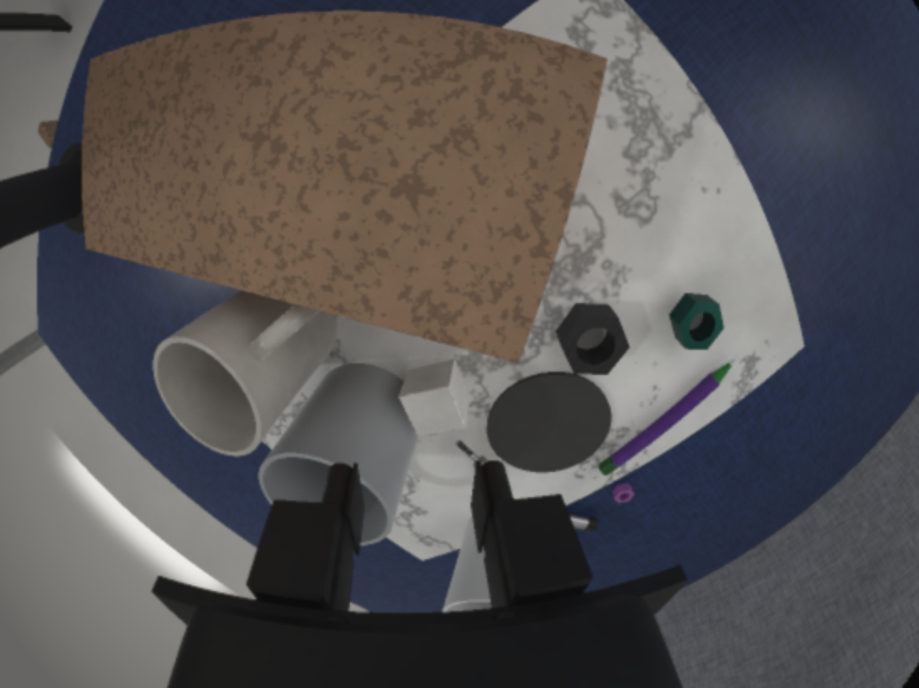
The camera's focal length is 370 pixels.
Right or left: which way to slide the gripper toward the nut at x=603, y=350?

It's right for the nut at x=603, y=350.

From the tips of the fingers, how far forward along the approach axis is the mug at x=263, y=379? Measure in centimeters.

Approximately 6.0 centimeters.

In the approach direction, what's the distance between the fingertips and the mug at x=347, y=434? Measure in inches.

It's 2.8 inches.

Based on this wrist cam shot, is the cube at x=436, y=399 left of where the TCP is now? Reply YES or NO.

NO

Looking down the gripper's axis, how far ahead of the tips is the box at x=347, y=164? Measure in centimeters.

5.0 centimeters forward.

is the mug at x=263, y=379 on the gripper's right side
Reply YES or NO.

NO

